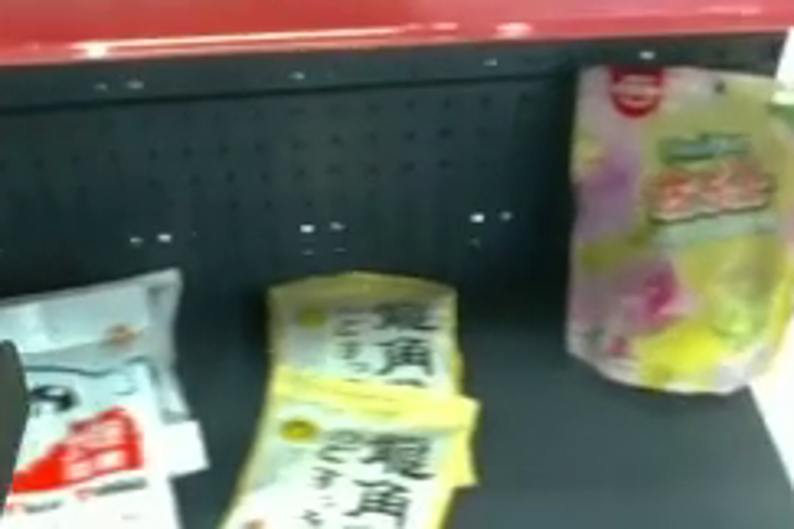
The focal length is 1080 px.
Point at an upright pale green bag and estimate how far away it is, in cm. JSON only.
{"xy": [697, 217], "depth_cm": 67.0}
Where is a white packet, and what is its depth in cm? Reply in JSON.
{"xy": [76, 452], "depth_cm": 65.2}
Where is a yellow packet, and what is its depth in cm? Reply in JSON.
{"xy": [347, 468], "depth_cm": 66.3}
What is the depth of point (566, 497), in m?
0.679
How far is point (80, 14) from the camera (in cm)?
30.7
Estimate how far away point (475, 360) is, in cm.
74.9
